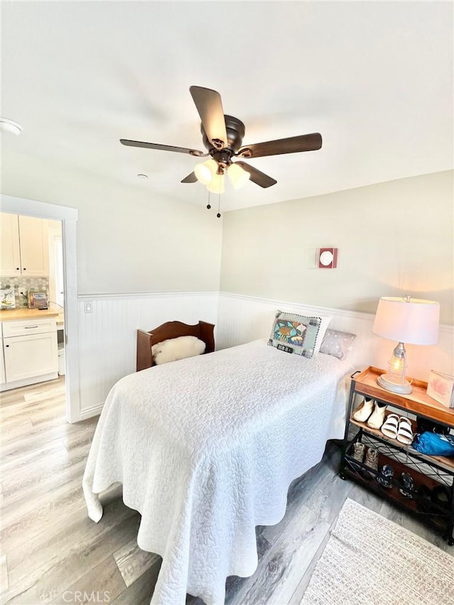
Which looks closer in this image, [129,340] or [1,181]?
[1,181]

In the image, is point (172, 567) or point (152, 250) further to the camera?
point (152, 250)

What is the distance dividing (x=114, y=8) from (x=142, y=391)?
66.3 inches

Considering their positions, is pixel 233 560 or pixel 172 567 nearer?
pixel 172 567

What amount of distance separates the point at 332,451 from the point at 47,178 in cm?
358

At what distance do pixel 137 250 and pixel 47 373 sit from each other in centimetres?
211

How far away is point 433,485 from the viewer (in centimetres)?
176

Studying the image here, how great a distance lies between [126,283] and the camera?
2732 millimetres

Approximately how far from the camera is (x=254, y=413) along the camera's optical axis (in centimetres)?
130

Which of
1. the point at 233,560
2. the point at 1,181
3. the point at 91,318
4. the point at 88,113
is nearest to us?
the point at 233,560

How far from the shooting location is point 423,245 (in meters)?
2.00

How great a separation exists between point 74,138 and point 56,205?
69 cm

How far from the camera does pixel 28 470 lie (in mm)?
1852

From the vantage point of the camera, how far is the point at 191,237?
3307 millimetres

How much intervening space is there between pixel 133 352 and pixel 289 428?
2060mm

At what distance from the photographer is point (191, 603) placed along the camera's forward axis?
1139 millimetres

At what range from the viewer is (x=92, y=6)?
2.77 feet

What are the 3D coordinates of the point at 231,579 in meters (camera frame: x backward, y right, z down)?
(-1.25, 0.02, 1.45)

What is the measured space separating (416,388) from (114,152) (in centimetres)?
299

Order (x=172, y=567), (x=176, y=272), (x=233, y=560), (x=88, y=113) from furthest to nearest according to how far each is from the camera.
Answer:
1. (x=176, y=272)
2. (x=88, y=113)
3. (x=233, y=560)
4. (x=172, y=567)

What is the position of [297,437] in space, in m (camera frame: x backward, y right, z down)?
(-1.53, 0.45, 0.86)

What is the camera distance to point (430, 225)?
1.97m

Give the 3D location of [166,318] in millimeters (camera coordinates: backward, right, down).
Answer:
(-3178, -806, 217)
